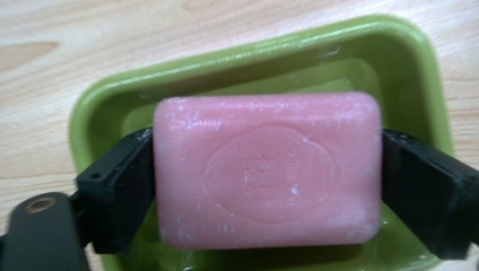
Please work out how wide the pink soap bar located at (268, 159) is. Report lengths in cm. 4.6 cm
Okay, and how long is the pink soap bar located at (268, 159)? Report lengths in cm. 6.9 cm
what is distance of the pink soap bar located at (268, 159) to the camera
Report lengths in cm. 7.3 cm
